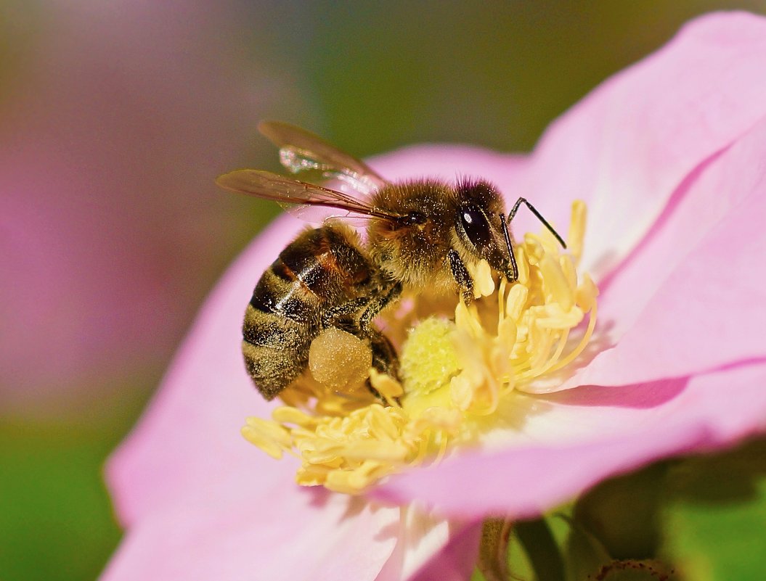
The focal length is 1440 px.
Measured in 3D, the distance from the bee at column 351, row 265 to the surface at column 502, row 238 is 6 mm.
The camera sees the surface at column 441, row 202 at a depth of 56 mm.
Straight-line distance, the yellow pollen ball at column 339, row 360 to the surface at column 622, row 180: 15 mm.
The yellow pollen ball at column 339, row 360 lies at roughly 55 mm from the camera.
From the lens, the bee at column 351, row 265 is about 56 mm away.
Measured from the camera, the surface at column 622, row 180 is 62 mm away.
